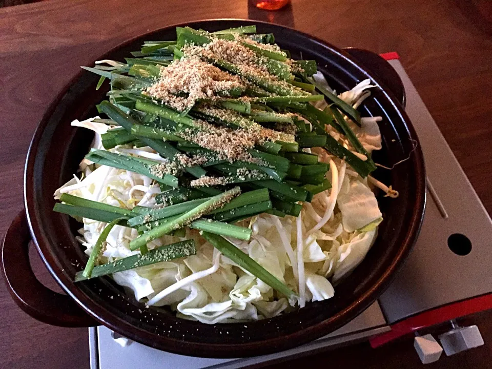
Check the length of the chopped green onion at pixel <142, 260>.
Somewhere around 7.2 cm.
